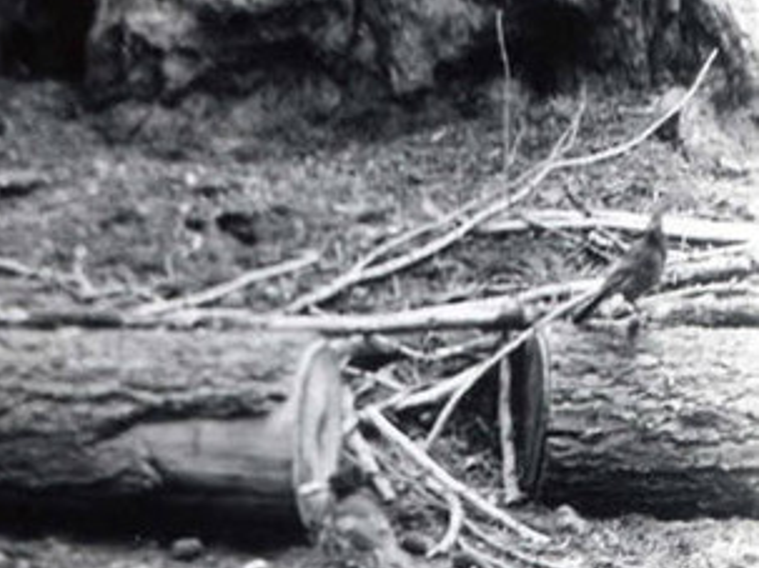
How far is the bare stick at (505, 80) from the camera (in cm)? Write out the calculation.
Opposite edges: (500, 7), (509, 167)
Actual size ≈ 29.3 cm
Size in the image = √((509 − 500)² + (167 − 7)²) = 160 px
Focal length ≈ 4090 px
Distance from the camera = focal length × actual size ÷ size in the image = 4090 × 29.3 ÷ 160 = 749.0 cm
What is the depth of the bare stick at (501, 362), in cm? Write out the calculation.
Opposite edges: (423, 445), (573, 296)
Actual size ≈ 39.3 cm
Size in the image = √((573 − 423)² + (445 − 296)²) = 211 px
Distance from the camera = focal length × actual size ÷ size in the image = 4090 × 39.3 ÷ 211 = 761.8 cm
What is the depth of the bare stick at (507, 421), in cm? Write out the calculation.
Opposite edges: (501, 360), (513, 505)
Actual size ≈ 27.0 cm
Size in the image = √((513 − 501)² + (505 − 360)²) = 145 px
Distance from the camera = focal length × actual size ÷ size in the image = 4090 × 27.0 ÷ 145 = 761.6 cm
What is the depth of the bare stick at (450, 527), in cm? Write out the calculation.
Opposite edges: (451, 491), (433, 558)
Actual size ≈ 12.6 cm
Size in the image = √((451 − 433)² + (558 − 491)²) = 69 px
Distance from the camera = focal length × actual size ÷ size in the image = 4090 × 12.6 ÷ 69 = 746.9 cm
